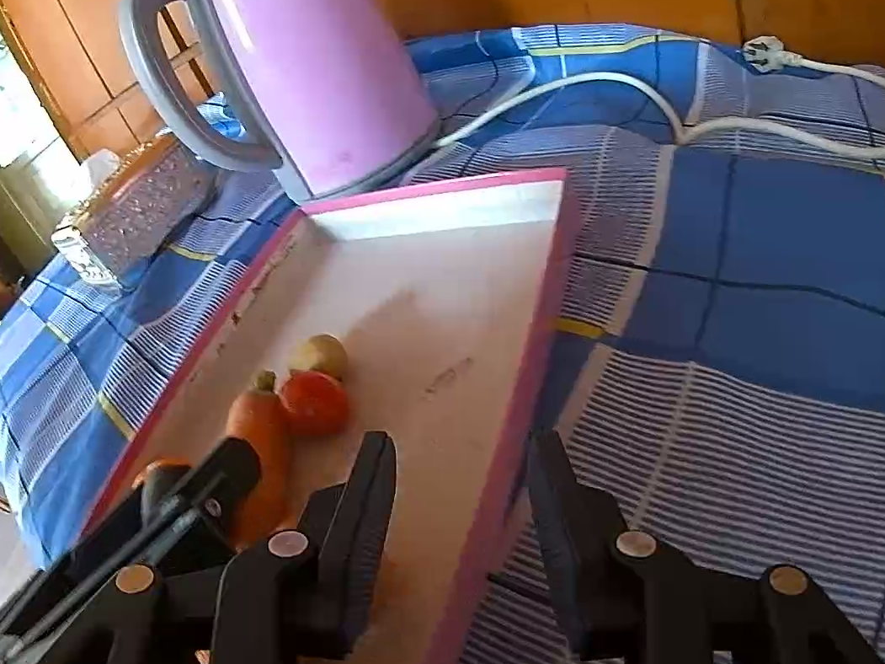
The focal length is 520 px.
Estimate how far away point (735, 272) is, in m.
0.215
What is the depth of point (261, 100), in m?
0.325
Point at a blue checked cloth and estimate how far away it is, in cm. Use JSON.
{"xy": [876, 378], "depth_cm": 15.4}
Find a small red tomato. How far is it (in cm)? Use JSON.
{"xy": [314, 401], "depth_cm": 21.0}
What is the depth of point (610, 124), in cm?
32.1
